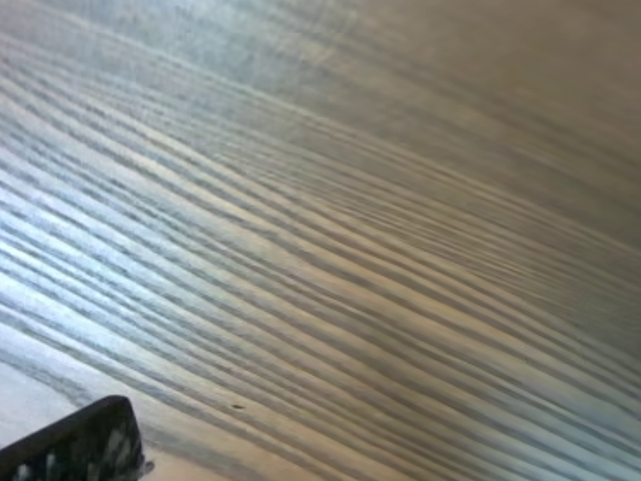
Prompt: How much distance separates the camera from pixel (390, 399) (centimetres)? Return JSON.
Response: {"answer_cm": 22.3}

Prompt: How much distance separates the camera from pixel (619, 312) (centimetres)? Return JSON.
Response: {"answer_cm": 19.9}

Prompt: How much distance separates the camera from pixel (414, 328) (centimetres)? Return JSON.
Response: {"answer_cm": 21.2}

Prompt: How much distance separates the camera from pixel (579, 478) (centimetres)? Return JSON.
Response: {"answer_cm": 22.3}

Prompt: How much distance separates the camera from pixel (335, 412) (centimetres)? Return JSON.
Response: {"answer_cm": 22.8}

